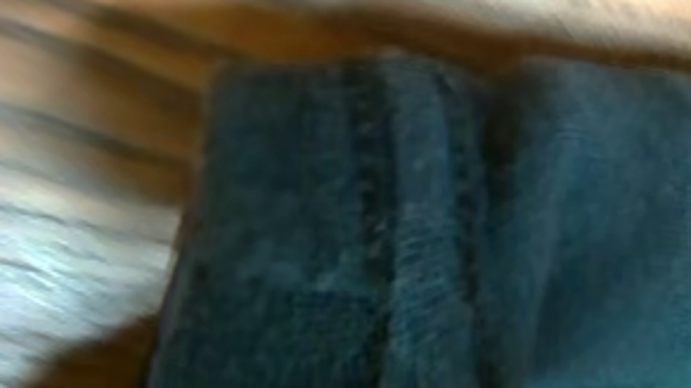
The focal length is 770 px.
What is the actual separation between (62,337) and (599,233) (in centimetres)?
7.1

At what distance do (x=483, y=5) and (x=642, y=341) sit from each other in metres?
0.051

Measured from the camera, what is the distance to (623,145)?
0.091 m

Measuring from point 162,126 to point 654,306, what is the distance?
2.66 inches

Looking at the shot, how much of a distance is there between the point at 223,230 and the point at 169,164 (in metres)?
0.027

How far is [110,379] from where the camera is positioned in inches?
4.43

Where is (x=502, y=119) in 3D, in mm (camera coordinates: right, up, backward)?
(18, 8, -86)

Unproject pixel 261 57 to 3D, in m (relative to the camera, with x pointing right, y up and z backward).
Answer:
(-0.010, 0.016, -0.092)

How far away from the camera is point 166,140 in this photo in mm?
96

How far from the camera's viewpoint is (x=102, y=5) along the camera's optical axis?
0.286 ft

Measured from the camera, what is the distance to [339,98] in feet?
0.261

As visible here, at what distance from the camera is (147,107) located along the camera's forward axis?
3.69 inches

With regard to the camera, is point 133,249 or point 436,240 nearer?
point 436,240

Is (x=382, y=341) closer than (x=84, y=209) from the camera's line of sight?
Yes

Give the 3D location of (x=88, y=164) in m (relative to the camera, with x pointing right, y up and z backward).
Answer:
(-0.030, 0.004, -0.096)

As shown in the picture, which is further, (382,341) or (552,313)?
(552,313)

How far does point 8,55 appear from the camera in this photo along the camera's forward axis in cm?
8.9

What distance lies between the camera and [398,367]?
0.230 feet

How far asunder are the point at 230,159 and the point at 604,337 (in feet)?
0.184

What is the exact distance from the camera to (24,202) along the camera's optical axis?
0.321 ft

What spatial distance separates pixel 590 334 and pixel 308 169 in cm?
4.8
